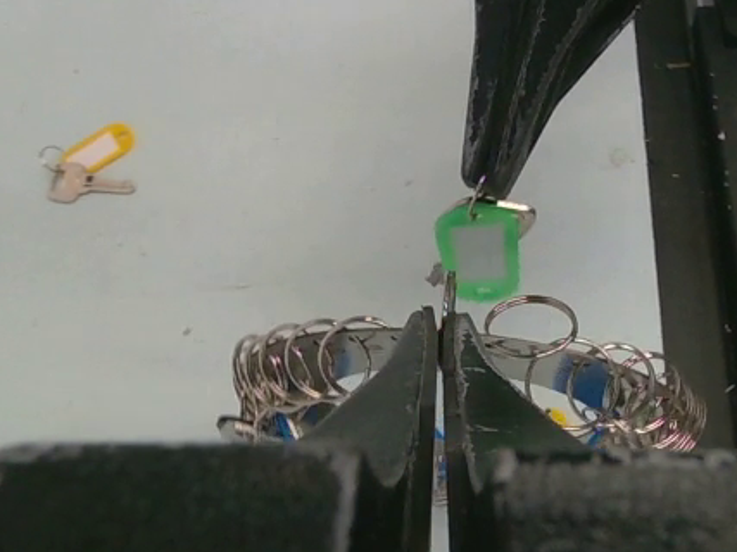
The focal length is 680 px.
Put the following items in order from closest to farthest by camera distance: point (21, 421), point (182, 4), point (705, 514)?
1. point (705, 514)
2. point (21, 421)
3. point (182, 4)

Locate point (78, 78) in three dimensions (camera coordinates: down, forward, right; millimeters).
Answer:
(-131, 463, -190)

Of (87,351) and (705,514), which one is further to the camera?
(87,351)

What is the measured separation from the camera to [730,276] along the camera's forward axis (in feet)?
1.107

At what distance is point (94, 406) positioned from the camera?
1.211 ft

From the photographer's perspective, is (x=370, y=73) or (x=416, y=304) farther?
(x=370, y=73)

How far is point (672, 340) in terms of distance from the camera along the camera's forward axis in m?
0.333

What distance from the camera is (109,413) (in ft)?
1.200

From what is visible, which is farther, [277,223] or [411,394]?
[277,223]

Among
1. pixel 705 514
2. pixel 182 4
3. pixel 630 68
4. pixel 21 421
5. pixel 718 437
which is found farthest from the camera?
pixel 182 4

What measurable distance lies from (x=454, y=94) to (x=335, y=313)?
0.155 meters

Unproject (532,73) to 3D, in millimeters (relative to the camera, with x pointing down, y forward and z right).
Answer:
(-43, 138, 35)

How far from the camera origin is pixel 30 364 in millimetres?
385

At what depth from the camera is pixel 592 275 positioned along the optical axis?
1.146ft

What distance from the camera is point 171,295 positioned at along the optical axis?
386 millimetres

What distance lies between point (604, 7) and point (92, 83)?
0.395 m

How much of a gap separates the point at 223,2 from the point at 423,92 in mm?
164

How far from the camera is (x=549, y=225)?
1.196 ft

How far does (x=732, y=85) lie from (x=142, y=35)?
38.4 cm

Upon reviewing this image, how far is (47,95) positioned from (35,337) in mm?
169

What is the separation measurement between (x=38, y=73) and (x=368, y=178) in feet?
0.807

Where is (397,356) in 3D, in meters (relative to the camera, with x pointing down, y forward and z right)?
(0.014, 0.116, 0.005)

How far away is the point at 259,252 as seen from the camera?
0.387 m
